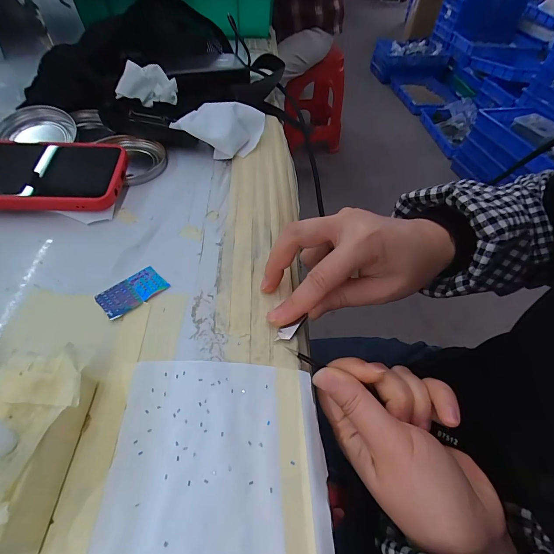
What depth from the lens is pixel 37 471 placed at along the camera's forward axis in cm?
13.4

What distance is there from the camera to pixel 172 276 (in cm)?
23.6

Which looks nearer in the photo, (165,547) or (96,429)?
(165,547)

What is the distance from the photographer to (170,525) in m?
0.145

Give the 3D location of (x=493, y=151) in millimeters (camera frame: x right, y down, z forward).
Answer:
(1133, -656, 1618)

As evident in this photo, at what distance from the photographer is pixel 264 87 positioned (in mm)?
406

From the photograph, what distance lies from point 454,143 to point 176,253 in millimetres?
2264

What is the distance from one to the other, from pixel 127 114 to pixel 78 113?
64 mm

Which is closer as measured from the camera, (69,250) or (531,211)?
(69,250)

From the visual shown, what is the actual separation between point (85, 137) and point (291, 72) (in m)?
1.402

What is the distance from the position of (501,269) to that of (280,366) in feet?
0.685

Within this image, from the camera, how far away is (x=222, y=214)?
0.279 meters

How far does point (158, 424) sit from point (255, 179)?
0.227m

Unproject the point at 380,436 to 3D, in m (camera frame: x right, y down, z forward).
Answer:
(0.056, 0.086, 0.167)

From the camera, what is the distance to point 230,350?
20.2cm

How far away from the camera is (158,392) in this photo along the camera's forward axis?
0.596ft

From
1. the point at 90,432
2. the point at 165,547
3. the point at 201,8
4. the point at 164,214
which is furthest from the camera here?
the point at 201,8

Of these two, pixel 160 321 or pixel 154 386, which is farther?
pixel 160 321

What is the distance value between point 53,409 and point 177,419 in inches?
2.35

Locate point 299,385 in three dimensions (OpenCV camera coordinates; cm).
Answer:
(1.4, 6.7, 19.0)

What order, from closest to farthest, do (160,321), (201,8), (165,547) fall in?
(165,547) < (160,321) < (201,8)

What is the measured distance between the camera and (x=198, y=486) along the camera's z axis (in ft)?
0.507

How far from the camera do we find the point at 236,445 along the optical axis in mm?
167
